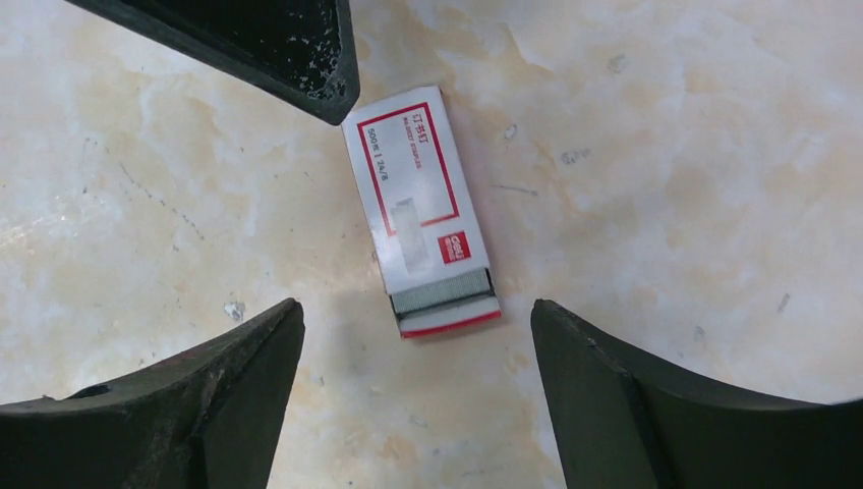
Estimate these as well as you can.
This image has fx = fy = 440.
By my estimate, the staples at pixel [443, 291] are 0.159 metres from the camera.
By my estimate, the staple box at pixel [417, 195] is 0.158 metres from the camera.
The TCP must translate sideways to align with the staples at pixel [443, 291], by 0.008 metres right.
The sideways correction needed to align the end effector with the staple box at pixel [417, 195] is 0.001 metres left.
